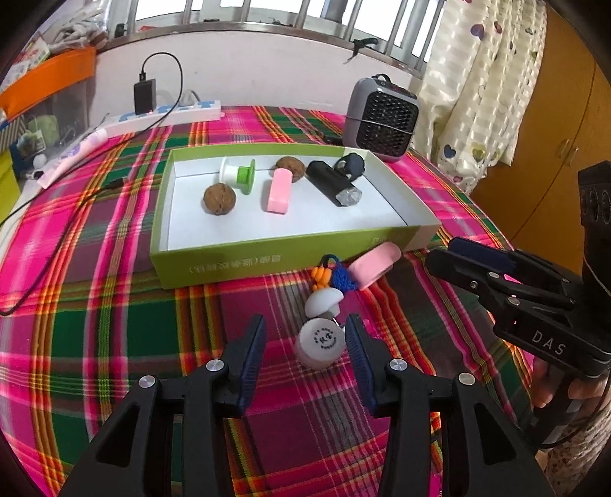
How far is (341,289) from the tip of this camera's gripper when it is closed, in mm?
35

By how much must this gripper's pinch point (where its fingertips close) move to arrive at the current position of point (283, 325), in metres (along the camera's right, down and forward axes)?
(-0.013, 0.006, 0.012)

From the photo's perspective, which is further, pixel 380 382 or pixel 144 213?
pixel 144 213

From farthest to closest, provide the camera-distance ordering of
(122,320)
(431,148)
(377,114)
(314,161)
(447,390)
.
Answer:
(431,148), (377,114), (314,161), (122,320), (447,390)

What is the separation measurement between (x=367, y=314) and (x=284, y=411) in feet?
0.285

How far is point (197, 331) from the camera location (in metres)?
0.126

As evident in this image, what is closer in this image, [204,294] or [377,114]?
[204,294]

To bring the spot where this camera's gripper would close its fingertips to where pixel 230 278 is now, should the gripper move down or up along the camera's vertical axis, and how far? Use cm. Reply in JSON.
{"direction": "up", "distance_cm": 2.3}

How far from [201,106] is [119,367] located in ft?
1.388

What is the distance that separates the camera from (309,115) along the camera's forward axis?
0.460 metres

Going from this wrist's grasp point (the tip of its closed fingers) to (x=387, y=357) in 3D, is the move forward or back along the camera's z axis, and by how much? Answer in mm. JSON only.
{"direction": "back", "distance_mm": 48}

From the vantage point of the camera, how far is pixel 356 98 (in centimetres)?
27.3

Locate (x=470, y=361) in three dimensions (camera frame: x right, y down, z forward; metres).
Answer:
(0.136, 0.084, 0.146)

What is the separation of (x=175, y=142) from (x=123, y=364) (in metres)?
0.300

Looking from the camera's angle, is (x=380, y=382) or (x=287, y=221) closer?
(x=380, y=382)

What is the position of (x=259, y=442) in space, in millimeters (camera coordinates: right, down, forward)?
(-24, 95, 93)

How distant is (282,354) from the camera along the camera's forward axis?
130 mm

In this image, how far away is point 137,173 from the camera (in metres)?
0.211

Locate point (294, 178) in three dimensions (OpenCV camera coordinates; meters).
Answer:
(-0.011, -0.085, 0.234)

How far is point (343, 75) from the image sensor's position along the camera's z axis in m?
0.488

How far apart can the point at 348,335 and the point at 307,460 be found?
74mm

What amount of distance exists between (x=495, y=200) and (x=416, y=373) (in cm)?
110.8

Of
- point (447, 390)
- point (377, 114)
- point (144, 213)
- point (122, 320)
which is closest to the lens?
point (447, 390)

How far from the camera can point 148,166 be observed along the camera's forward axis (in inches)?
8.76

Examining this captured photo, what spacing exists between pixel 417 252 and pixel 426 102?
2.122ft

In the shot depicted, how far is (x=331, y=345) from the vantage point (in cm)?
12.1

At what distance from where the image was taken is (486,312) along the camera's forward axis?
18.4cm
